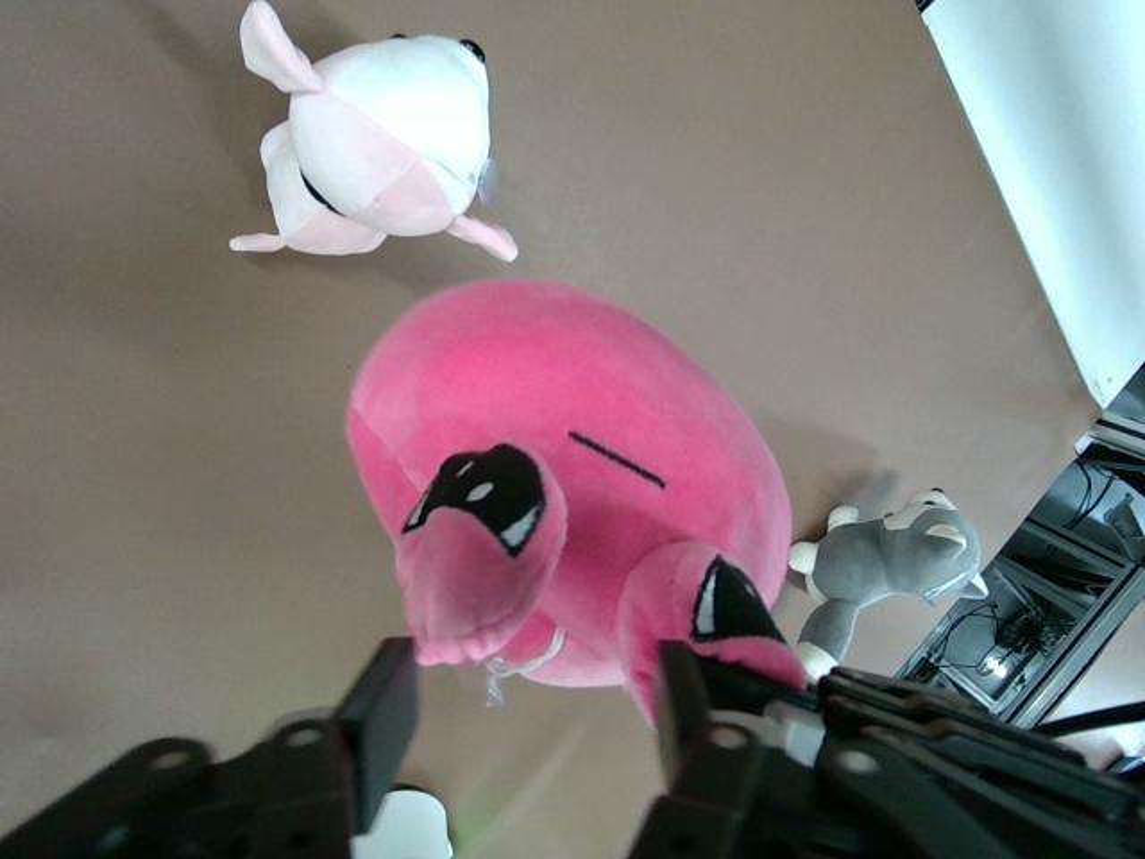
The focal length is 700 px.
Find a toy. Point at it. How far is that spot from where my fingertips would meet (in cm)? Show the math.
Where the fingertips would meet: at (534, 699), depth ~ 16.4 cm
Toy: at (573, 450), depth ~ 24.5 cm
Ahead = object depth - fingertip depth = 24.5 - 16.4 = 8.1 cm
Right of the fingertips ~ 0.9 cm
Down from the fingertips ~ -5.8 cm
Straight-line distance = sqrt(ahead**2 + right**2 + down**2) = sqrt(8.1**2 + 0.9**2 + (-5.8)**2) = 10.0 cm
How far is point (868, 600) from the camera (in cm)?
81.9
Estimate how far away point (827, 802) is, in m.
0.104
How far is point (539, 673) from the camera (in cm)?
25.7
